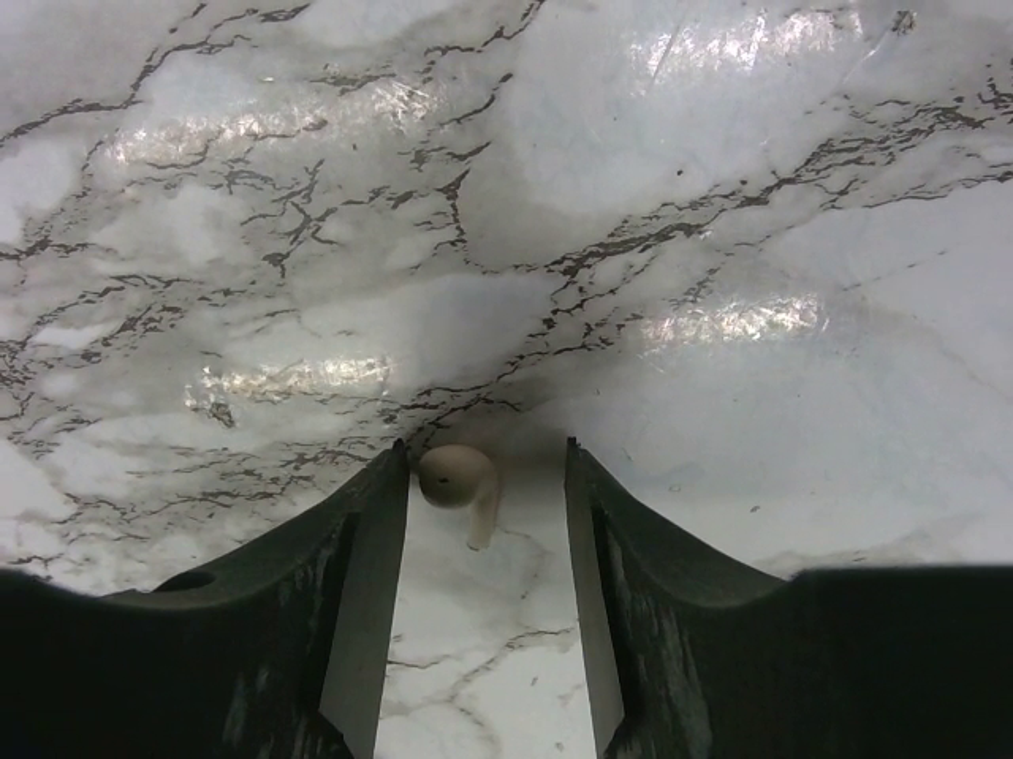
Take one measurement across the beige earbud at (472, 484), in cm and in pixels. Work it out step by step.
Physical size ≈ 1.5 cm
Endpoints: (449, 506), (493, 465)
Size in the image = √((493 - 449)² + (506 - 465)²) = 60 px
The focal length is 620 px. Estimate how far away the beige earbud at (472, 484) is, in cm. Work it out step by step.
Depth = focal length · physical size / size in the image = 620 · 1.5 / 60 = 15.5 cm
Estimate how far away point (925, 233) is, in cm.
12.7
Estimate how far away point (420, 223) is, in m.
0.13
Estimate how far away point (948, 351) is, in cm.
13.6
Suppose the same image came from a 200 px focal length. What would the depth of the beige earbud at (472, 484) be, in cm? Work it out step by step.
Depth = focal length · physical size / size in the image = 200 · 1.5 / 60 = 5.0 cm
